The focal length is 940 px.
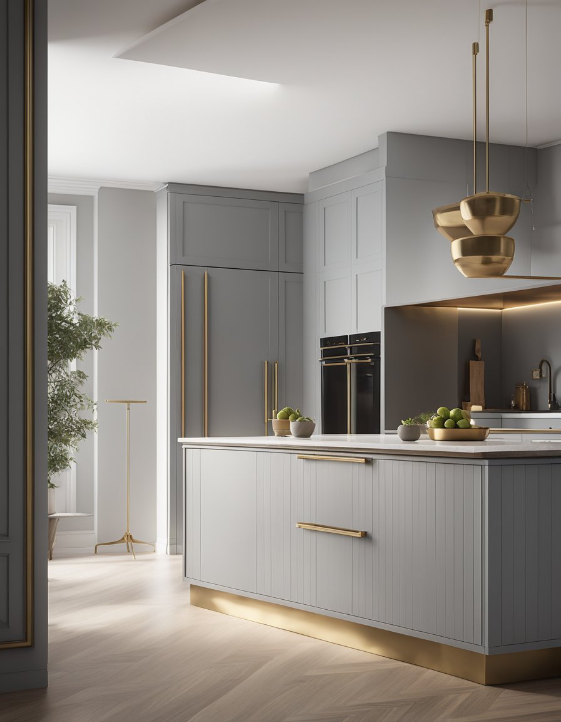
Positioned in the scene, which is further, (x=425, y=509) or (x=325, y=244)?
(x=325, y=244)

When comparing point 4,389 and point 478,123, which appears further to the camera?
point 478,123

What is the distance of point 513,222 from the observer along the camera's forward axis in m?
3.55

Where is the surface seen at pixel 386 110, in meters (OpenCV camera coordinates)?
(0.64, -1.52, 5.69)

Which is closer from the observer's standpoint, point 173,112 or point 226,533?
point 226,533

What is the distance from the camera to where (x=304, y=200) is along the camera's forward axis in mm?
7855

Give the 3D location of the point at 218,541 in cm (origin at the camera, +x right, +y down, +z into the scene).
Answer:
(-32, 94, 487)

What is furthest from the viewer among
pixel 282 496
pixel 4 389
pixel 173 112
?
pixel 173 112

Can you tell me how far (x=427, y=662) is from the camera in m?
3.70

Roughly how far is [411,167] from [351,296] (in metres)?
1.15

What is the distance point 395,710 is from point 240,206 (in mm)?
5169

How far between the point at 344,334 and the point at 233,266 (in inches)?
44.8

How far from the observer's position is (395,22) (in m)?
4.28

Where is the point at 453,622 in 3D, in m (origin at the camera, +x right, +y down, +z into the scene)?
(0.66, 0.99, 3.57)

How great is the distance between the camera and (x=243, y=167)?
7.10m

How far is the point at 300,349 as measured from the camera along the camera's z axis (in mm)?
7836

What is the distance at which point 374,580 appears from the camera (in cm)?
395

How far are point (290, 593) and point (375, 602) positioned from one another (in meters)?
0.59

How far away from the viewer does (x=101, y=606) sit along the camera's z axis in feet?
16.6

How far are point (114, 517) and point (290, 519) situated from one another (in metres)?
3.38

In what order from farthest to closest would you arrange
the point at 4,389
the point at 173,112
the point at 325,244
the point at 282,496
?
the point at 325,244 → the point at 173,112 → the point at 282,496 → the point at 4,389

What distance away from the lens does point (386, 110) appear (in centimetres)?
569

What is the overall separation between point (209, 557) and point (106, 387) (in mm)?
2898
